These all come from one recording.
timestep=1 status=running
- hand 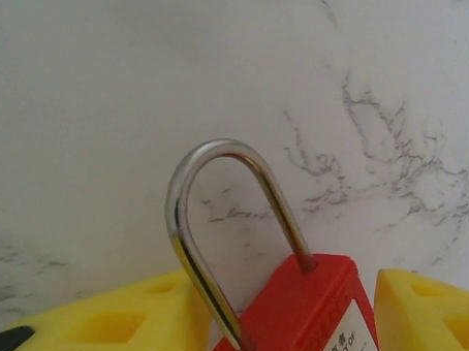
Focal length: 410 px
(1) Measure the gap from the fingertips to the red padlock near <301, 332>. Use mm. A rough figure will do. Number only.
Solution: 11
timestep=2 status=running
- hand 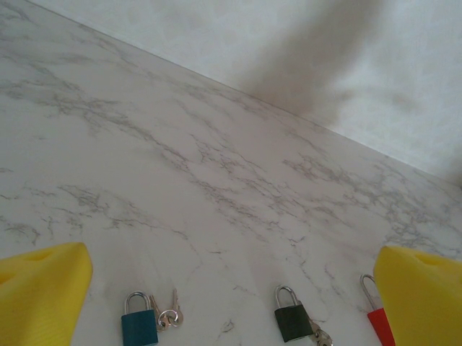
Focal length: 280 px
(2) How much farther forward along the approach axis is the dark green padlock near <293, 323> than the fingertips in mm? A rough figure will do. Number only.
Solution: 92
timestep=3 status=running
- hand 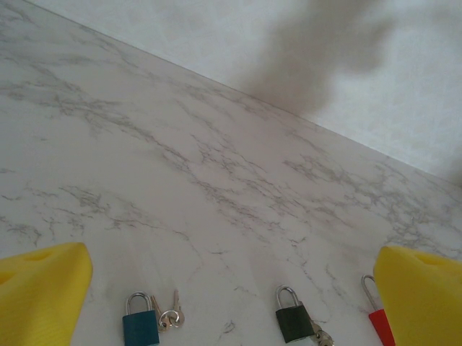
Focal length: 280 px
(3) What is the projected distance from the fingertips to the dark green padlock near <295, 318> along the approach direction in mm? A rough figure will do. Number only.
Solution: 96
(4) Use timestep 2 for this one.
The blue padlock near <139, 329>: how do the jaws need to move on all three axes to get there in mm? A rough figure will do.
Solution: 70 to the left, 133 down and 55 forward
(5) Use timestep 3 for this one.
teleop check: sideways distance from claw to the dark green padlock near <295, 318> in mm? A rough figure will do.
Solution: 60 to the right
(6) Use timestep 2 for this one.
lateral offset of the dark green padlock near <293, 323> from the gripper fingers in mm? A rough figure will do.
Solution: 57 to the right
